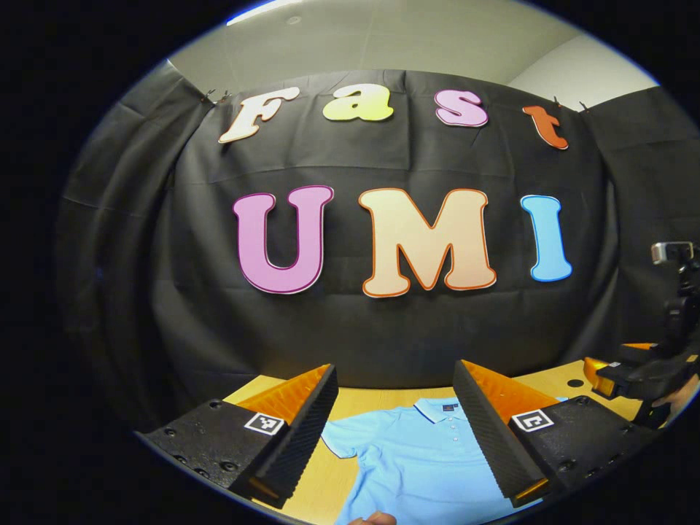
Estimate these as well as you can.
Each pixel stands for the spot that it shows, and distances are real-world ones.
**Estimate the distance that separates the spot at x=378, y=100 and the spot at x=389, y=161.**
Approx. 32.4 centimeters.

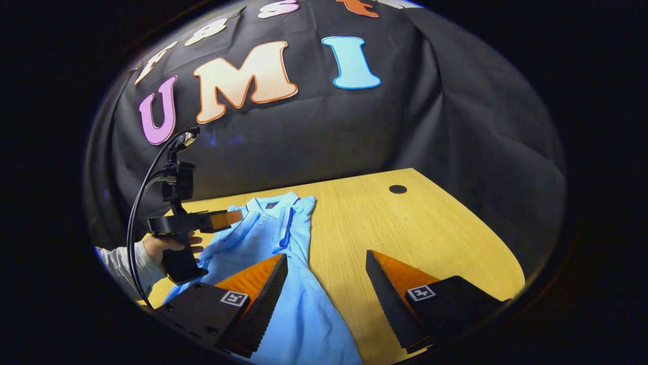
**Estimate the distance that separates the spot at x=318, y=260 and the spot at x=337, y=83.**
Approx. 54.9 centimeters.

